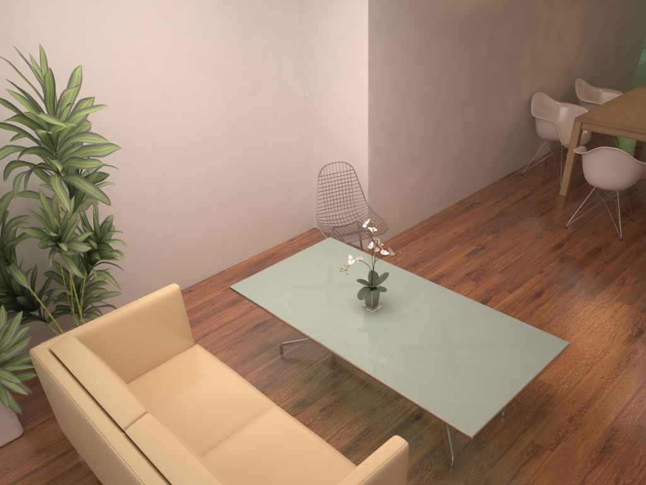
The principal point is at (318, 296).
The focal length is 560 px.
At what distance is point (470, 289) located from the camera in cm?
452

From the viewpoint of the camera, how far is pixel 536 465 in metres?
3.05

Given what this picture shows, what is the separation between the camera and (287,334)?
414cm

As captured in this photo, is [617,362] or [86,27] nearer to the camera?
[86,27]

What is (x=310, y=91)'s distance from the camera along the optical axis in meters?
4.82

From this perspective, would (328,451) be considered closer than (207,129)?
Yes

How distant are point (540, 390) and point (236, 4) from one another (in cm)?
343

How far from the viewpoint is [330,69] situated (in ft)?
14.9

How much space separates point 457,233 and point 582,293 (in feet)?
4.34

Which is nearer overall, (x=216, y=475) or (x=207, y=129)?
(x=216, y=475)

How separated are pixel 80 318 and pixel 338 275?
171 cm

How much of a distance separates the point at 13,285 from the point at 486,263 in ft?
11.9

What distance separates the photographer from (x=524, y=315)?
4194 millimetres

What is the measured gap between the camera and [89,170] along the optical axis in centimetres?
352

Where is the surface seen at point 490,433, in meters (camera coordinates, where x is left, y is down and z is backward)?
(-1.00, 0.80, -3.25)

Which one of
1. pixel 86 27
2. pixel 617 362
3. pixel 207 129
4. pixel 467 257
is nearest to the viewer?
pixel 86 27

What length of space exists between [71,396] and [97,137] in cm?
131

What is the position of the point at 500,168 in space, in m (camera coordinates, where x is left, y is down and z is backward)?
(-2.05, -1.44, -6.29)

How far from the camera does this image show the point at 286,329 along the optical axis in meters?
4.19

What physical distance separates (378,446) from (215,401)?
0.97 meters

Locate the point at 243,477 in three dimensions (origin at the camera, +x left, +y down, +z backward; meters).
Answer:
(0.35, 0.83, -2.57)

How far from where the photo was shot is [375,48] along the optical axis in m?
4.23

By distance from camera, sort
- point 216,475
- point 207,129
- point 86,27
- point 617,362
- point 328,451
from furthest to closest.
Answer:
point 207,129 > point 617,362 > point 86,27 > point 328,451 > point 216,475
